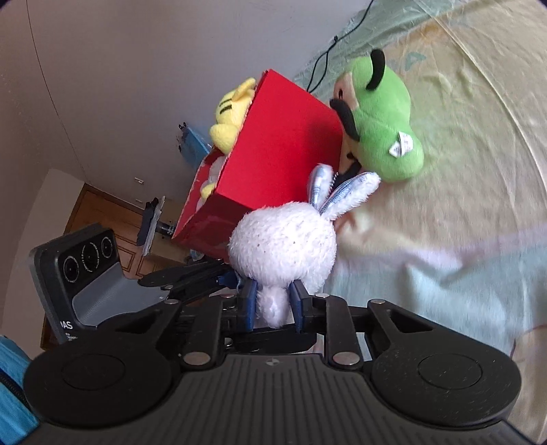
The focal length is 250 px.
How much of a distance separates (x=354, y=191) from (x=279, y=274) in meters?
0.079

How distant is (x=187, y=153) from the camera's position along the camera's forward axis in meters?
1.172

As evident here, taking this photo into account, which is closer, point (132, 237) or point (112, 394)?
point (112, 394)

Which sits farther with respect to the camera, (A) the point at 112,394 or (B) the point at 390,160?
(B) the point at 390,160

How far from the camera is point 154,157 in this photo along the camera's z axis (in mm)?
1407

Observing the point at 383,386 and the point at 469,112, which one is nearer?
the point at 383,386

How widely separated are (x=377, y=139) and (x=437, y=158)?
55 millimetres

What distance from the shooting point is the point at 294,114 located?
0.937 feet

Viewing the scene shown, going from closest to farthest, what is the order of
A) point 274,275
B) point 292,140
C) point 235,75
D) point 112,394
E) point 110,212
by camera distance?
point 112,394, point 274,275, point 292,140, point 235,75, point 110,212

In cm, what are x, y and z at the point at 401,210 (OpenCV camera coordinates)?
(10.4, -0.9, 18.8)

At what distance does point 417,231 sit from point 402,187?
47mm

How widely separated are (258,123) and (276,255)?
6.92 inches

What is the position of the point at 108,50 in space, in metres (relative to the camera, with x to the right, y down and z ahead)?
(-0.646, -0.666, 0.664)

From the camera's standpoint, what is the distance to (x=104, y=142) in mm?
1326

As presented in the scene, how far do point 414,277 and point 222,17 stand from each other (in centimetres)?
77.3

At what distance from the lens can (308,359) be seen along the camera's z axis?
0.183ft

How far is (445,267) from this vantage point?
13.5 cm

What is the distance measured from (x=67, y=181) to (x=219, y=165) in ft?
9.474

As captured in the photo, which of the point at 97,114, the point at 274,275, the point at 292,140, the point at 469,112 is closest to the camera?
the point at 274,275

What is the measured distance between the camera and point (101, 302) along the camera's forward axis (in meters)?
0.155

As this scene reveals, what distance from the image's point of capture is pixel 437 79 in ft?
0.618

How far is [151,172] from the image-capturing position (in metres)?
1.625

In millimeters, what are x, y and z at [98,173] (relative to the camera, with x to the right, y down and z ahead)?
(-1561, -428, 1853)
